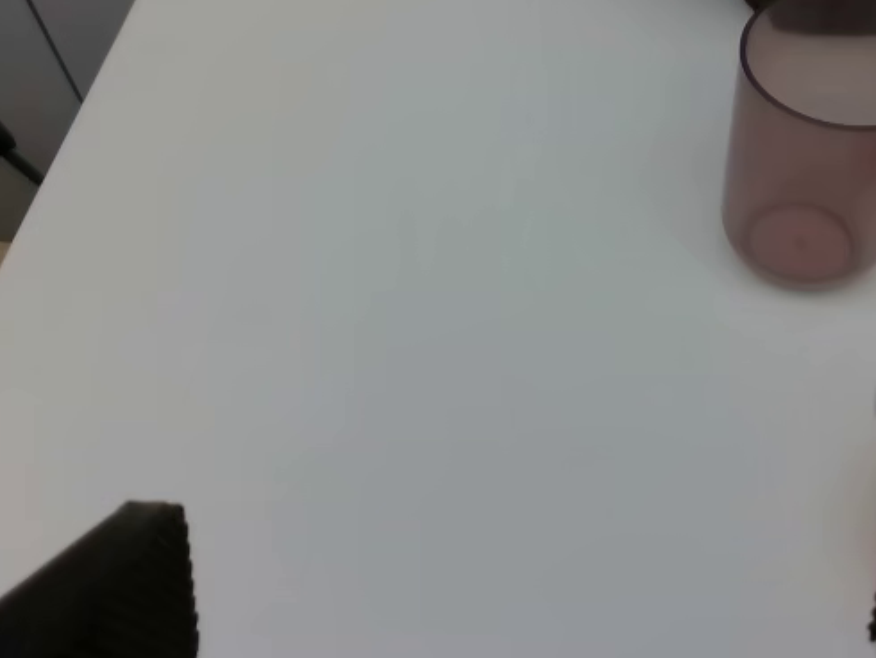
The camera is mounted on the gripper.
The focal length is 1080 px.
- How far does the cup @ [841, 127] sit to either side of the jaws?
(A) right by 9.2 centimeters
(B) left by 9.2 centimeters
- (A) right by 9.2 centimeters
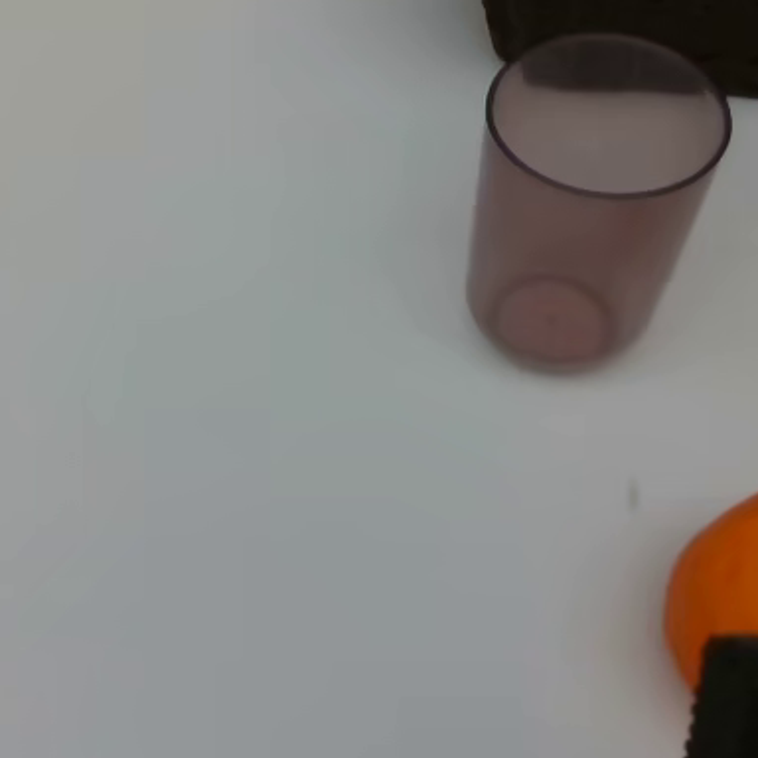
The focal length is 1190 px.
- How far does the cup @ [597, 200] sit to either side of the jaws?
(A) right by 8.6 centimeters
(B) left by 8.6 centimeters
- (A) right by 8.6 centimeters
